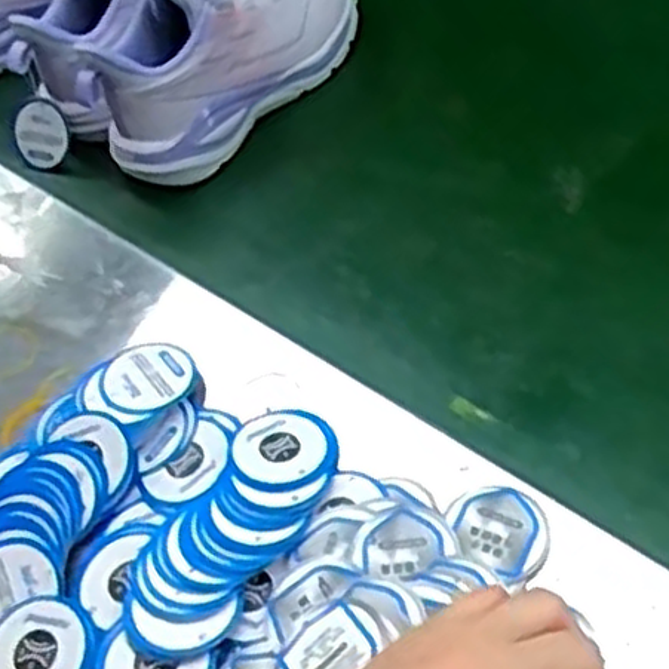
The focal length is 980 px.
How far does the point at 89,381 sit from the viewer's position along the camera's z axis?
503 millimetres

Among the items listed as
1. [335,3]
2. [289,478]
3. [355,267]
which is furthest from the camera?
[335,3]

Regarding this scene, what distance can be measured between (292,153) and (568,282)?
0.223m

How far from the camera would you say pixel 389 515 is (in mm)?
445

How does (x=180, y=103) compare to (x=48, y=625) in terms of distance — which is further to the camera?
(x=180, y=103)

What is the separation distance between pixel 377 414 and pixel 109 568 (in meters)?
0.146

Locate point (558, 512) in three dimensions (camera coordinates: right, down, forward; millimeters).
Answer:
(102, 80, 440)

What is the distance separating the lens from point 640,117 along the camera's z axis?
59.0cm

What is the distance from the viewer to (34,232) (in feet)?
2.003

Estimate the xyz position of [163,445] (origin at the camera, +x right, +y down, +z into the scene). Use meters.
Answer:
(-0.084, 0.055, 0.492)

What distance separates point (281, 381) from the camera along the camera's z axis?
51.1cm

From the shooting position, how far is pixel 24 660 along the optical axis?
0.438 metres

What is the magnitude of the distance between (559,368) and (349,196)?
18.3cm

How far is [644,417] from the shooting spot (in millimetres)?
480

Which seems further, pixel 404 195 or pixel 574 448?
pixel 404 195

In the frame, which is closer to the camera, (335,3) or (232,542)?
(232,542)

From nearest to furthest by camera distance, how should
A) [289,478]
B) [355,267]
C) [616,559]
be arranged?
[616,559] < [289,478] < [355,267]

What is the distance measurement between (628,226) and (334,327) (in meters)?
0.177

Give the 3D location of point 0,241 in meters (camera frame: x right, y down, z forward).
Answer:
(-0.202, -0.057, 0.608)

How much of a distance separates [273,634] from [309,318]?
0.187 metres

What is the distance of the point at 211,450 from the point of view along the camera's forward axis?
1.602 ft

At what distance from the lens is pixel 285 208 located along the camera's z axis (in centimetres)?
62.1

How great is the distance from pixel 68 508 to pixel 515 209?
287 millimetres
